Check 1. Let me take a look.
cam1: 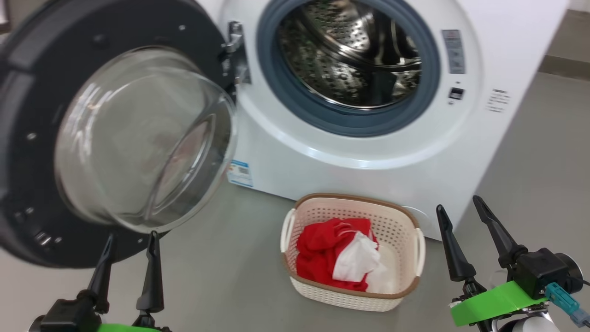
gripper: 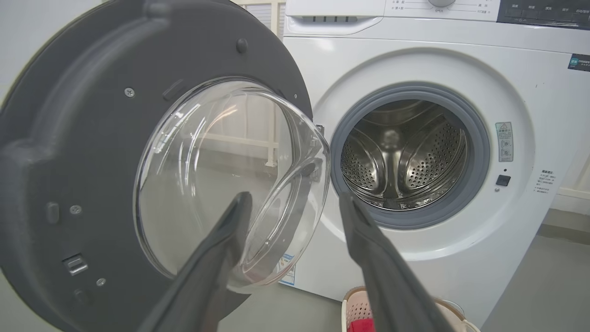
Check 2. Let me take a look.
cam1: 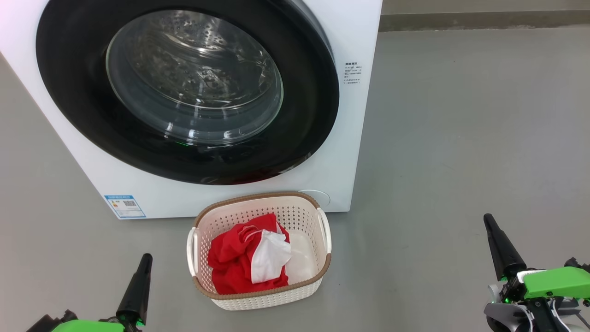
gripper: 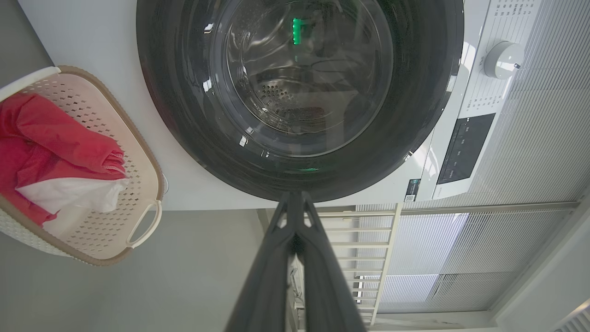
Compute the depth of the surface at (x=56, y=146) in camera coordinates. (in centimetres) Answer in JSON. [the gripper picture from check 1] {"estimate_cm": 14.5}
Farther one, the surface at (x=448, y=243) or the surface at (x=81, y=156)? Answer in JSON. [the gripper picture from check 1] {"estimate": "surface at (x=448, y=243)"}
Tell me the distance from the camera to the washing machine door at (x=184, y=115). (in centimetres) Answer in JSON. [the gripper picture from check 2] {"estimate_cm": 37.0}
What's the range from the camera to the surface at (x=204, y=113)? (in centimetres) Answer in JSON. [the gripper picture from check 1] {"estimate_cm": 23.5}
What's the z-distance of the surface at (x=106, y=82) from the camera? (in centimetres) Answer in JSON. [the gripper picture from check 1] {"estimate_cm": 16.1}
